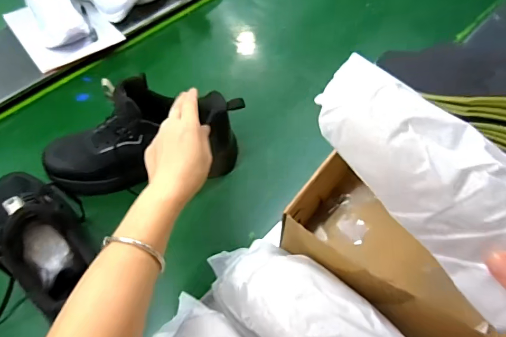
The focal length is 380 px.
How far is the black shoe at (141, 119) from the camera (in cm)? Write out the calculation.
Opposite edges: (41, 159), (233, 130)
True size across the view ≈ 30.7 cm
Size in pixels = √((233 - 41)² + (159 - 130)²) = 194 px
Depth = focal length × true size / size in pixels = 380 × 30.7 / 194 = 60.1 cm
